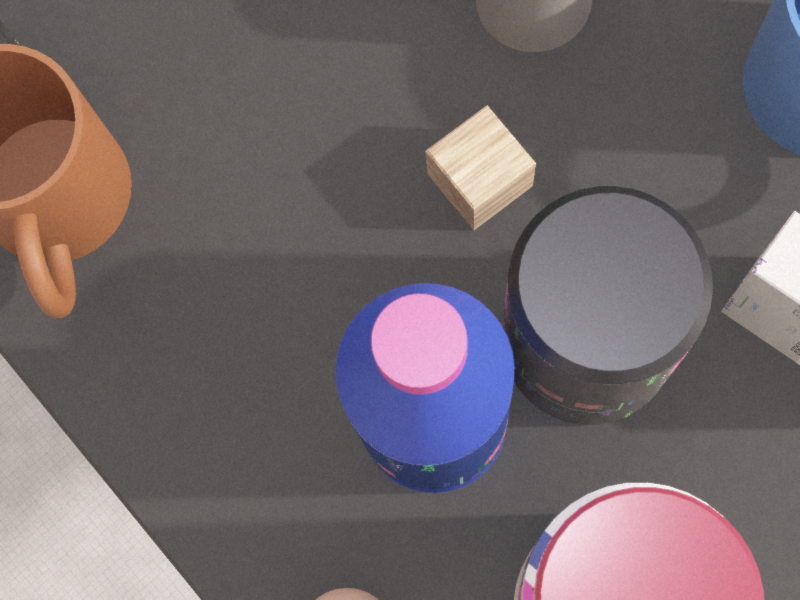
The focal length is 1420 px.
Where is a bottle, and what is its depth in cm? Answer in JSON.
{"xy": [427, 385], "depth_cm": 44.6}
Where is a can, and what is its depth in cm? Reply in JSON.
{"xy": [603, 302], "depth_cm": 51.1}
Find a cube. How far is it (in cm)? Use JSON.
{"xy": [480, 167], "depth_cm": 60.5}
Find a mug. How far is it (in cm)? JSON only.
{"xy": [71, 193], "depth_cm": 57.9}
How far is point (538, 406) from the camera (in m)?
0.60
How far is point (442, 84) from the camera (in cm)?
65.0
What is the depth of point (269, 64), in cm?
65.7
